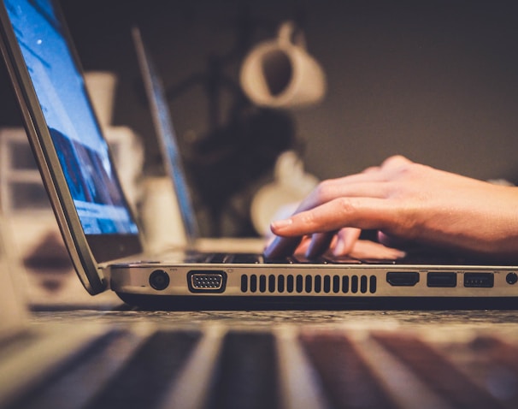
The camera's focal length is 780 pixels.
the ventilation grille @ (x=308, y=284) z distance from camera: 35.6 centimetres
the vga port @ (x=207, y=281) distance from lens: 35.5 centimetres
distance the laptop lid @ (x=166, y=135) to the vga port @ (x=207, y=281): 45.6 centimetres
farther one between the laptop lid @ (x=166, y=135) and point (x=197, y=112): Point (x=197, y=112)
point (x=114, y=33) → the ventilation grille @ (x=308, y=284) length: 89.3 centimetres
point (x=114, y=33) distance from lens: 116.7 centimetres
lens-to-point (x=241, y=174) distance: 113.3 centimetres
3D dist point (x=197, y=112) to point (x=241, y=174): 11.4 centimetres
